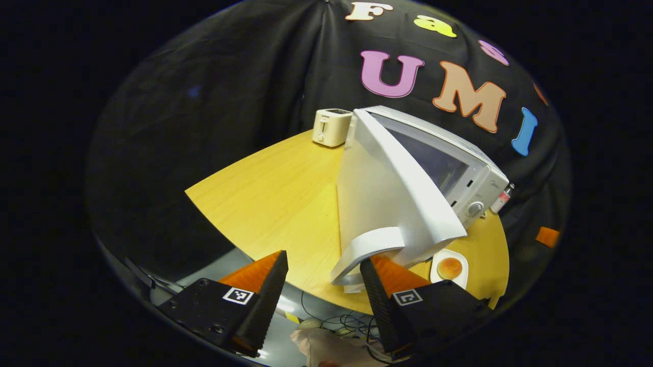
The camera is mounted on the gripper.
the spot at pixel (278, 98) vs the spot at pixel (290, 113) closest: the spot at pixel (278, 98)
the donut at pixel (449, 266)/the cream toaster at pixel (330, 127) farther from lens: the cream toaster
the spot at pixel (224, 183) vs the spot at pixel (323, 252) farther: the spot at pixel (224, 183)
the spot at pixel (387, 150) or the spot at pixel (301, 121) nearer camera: the spot at pixel (387, 150)
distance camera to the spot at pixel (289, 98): 77 centimetres
